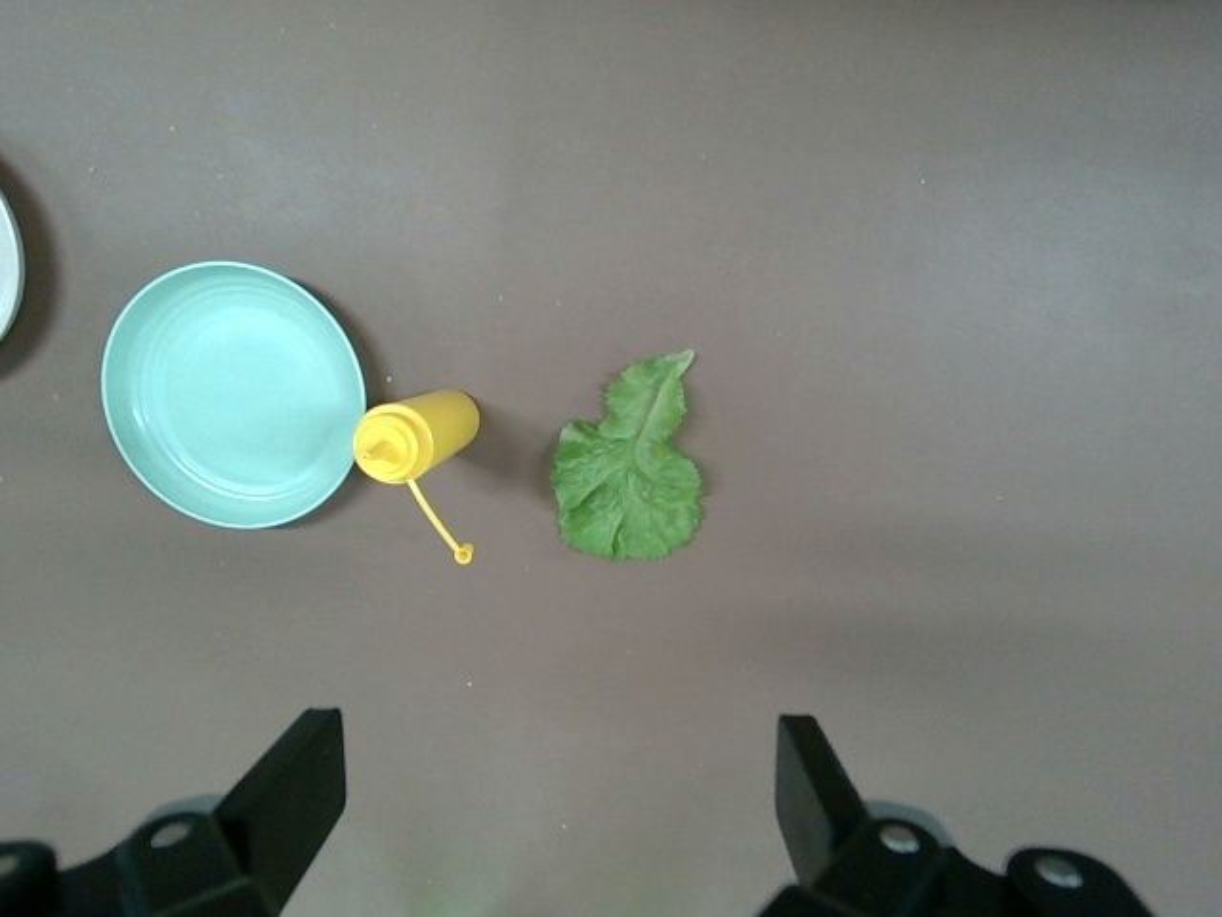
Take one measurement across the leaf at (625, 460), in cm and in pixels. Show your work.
True span ≈ 14.1 cm
Opposite edges: (620, 375), (631, 556)
Span in the image = √((631 - 620)² + (556 - 375)²) = 181 px
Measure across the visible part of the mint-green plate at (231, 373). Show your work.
True span ≈ 19.7 cm
Opposite edges: (201, 518), (262, 268)
Span in the image = √((262 - 201)² + (518 - 268)²) = 257 px
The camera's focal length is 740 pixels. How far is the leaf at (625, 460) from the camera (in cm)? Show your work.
Distance from the camera = focal length × true span / span in the image = 740 × 14.1 / 181 = 57.6 cm
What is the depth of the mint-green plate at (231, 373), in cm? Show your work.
Distance from the camera = focal length × true span / span in the image = 740 × 19.7 / 257 = 56.7 cm
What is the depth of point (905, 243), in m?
0.533
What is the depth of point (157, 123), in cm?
53.3
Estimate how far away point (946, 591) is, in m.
0.582
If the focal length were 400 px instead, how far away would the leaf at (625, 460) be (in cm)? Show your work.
Distance from the camera = focal length × true span / span in the image = 400 × 14.1 / 181 = 31.2 cm
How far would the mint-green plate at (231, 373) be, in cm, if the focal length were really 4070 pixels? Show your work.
Distance from the camera = focal length × true span / span in the image = 4070 × 19.7 / 257 = 312.0 cm
